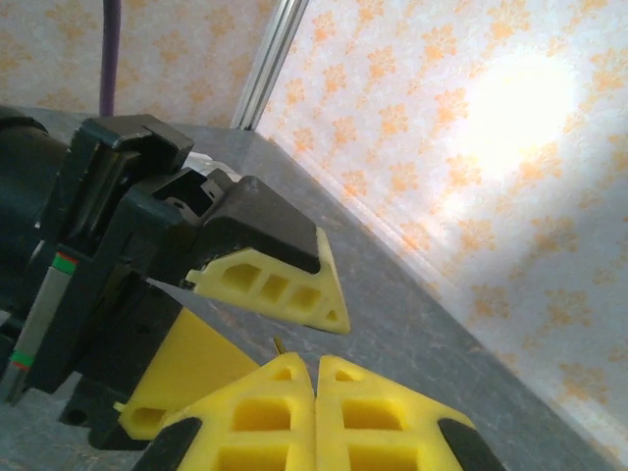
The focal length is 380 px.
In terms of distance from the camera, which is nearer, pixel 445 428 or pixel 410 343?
pixel 445 428

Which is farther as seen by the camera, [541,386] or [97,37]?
[97,37]

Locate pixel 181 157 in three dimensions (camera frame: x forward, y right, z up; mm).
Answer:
(123, -44, 24)

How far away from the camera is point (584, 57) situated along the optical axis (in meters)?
0.444

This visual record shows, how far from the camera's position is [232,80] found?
73.3 cm

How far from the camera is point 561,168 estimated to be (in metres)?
0.470

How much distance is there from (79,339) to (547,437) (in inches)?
19.22

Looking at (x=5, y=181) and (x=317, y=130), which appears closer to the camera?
(x=5, y=181)

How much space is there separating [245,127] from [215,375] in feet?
2.344

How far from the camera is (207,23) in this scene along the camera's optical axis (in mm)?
629

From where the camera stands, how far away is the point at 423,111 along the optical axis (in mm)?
576

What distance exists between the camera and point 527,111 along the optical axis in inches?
19.18

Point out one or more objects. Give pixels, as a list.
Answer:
- key [280,344]

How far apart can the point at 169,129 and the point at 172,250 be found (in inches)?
1.91

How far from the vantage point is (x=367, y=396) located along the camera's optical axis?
7.1cm

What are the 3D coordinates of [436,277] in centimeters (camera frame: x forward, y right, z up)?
(58.5, 18.0, -6.9)

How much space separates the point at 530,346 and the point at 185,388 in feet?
1.688

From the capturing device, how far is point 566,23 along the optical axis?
1.478 feet
